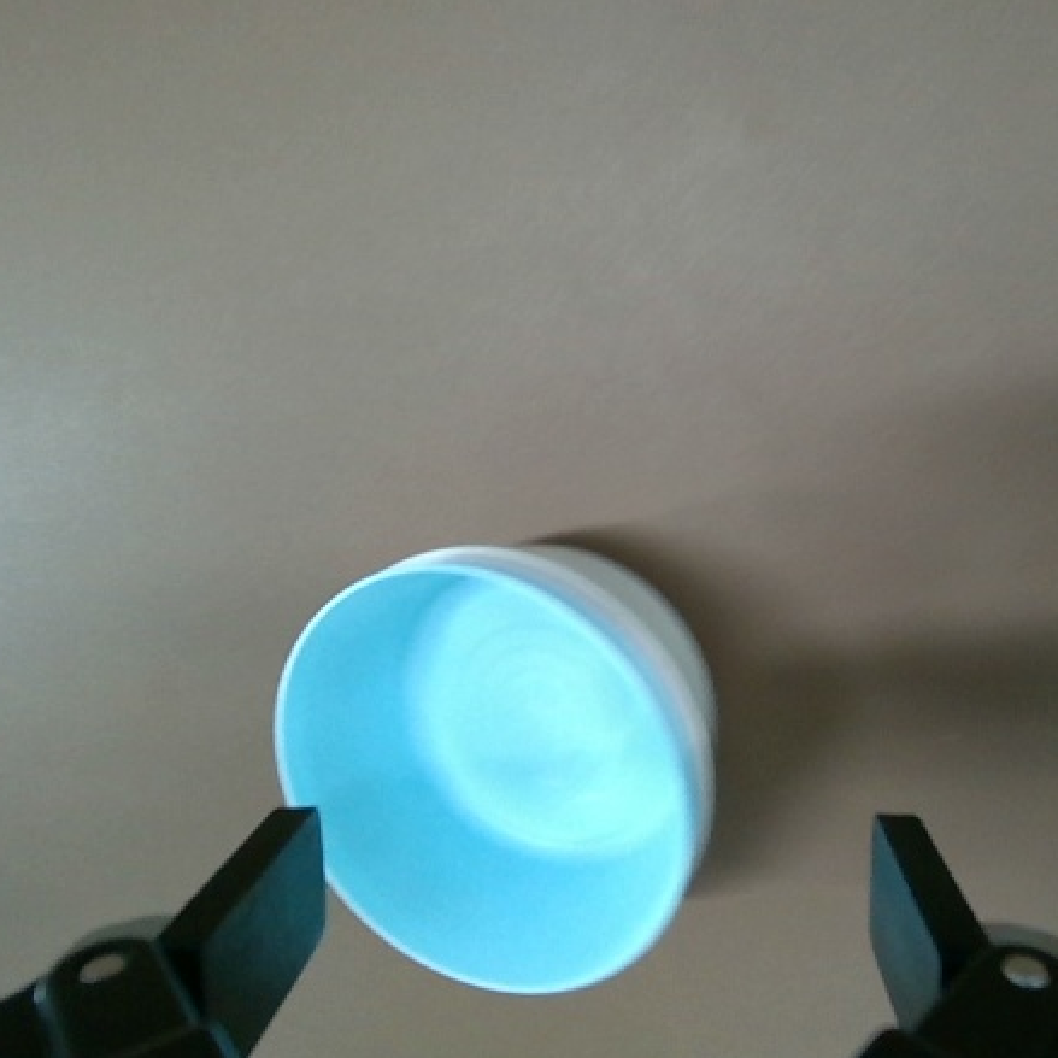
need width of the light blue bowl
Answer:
roughly 11.9 cm
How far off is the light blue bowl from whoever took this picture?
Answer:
roughly 28.3 cm
